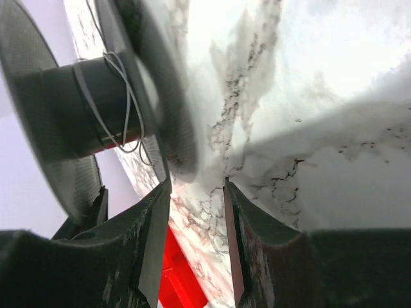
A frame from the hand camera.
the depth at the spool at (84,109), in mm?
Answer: 194 millimetres
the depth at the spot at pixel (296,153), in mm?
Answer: 105 millimetres
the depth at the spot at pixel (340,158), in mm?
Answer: 87 millimetres
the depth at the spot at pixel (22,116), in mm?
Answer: 135 millimetres
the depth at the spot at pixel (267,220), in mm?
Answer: 88 millimetres
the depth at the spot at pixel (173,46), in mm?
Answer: 155 millimetres
